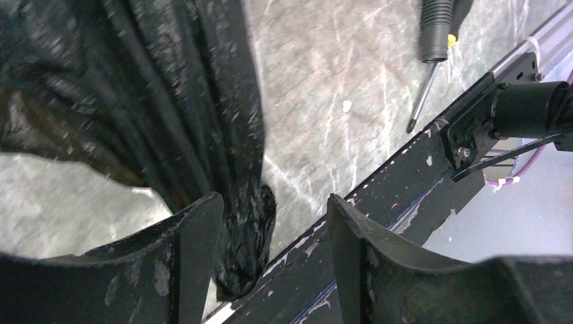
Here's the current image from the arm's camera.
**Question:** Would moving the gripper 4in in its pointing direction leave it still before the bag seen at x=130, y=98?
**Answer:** no

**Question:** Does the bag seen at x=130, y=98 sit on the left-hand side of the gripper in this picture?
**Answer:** yes

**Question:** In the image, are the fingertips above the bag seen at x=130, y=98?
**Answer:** no

